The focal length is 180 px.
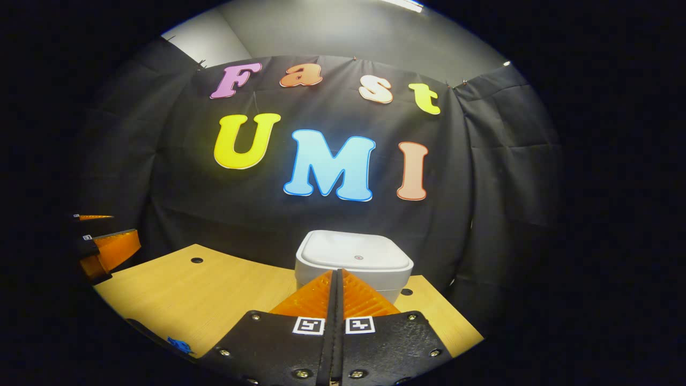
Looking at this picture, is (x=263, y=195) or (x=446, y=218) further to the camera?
(x=446, y=218)

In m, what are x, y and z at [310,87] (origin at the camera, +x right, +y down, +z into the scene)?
(-0.152, -0.620, 0.675)

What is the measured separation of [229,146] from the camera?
2.015ft

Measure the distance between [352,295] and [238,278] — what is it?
57.9 centimetres

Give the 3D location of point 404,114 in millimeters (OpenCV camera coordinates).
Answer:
(327, -476, 738)

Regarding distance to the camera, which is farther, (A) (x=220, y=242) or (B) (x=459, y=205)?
(B) (x=459, y=205)

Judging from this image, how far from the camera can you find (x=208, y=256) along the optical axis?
0.531 metres

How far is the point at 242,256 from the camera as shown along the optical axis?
649 mm

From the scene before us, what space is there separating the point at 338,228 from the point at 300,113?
1.979 ft

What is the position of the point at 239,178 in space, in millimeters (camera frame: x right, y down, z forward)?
(-434, -89, 639)

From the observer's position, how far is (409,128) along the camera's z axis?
742mm

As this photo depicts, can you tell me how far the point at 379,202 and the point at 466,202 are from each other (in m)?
0.549

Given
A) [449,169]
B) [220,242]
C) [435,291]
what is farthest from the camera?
[449,169]

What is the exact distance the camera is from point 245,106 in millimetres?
618

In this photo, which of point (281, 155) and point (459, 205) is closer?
point (281, 155)

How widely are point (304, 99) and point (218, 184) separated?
587 millimetres

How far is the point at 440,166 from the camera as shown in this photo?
30.19 inches

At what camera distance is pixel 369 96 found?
71.7 centimetres

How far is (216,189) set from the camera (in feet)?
1.996

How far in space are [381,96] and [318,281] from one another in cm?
93.0

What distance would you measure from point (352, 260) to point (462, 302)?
964 mm

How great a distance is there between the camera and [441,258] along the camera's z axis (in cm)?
77.5

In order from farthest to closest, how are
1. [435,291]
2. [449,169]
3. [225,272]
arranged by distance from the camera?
[449,169], [435,291], [225,272]
